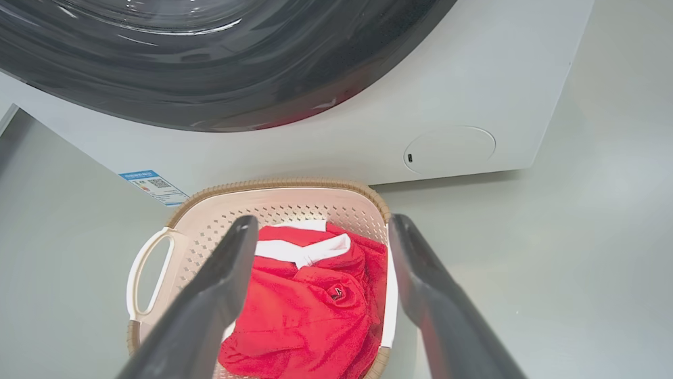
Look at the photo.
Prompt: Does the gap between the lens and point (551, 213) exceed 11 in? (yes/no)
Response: yes

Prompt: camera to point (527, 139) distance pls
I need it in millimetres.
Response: 413 mm

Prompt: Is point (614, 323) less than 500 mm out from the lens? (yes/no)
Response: yes

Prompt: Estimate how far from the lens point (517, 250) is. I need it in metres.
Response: 0.422 m

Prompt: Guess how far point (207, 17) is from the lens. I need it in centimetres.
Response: 30.0 cm

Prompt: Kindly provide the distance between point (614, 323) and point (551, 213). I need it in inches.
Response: 5.8 in

